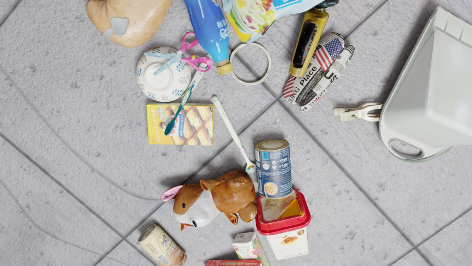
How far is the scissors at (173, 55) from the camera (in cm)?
65.6
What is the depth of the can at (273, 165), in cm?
72.4
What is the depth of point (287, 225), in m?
0.693
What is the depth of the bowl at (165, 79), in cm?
68.0
